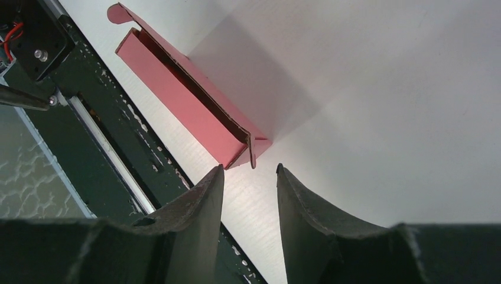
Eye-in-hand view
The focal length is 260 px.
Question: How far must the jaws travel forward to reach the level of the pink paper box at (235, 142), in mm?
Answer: Around 27mm forward.

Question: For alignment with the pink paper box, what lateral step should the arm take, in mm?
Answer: It's 10mm to the left.

